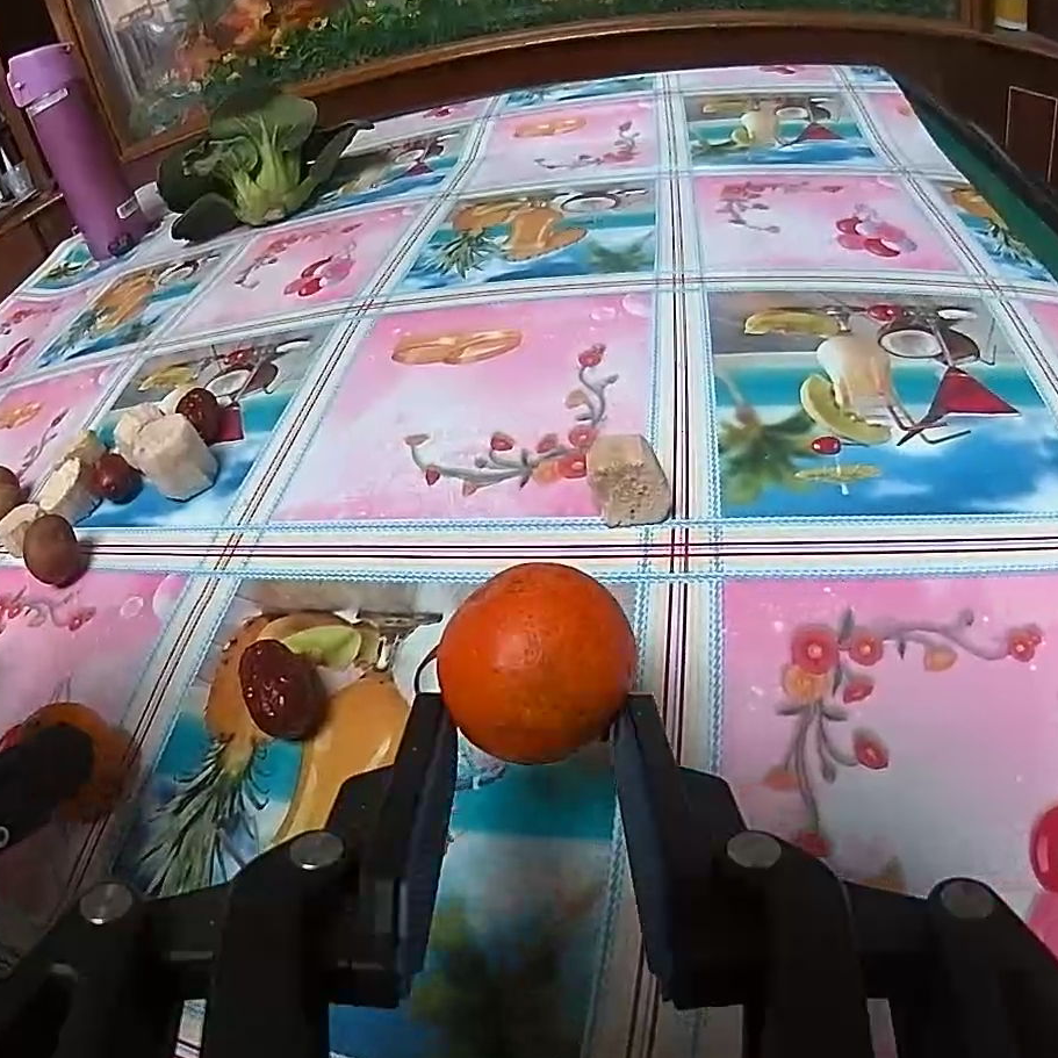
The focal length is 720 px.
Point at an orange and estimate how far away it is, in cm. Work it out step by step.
Pixel: (539, 653)
Edge pixels: (451, 714), (622, 611)
Span in pixels = √((622 - 451)² + (714 - 611)²) = 200 px
Actual span ≈ 3.2 cm
Depth = focal length · actual span / span in pixels = 720 · 3.2 / 200 = 11.5 cm
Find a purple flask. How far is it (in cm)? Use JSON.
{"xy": [49, 86], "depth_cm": 41.4}
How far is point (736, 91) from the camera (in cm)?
45.3
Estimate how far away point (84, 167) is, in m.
0.48
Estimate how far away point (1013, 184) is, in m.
0.32
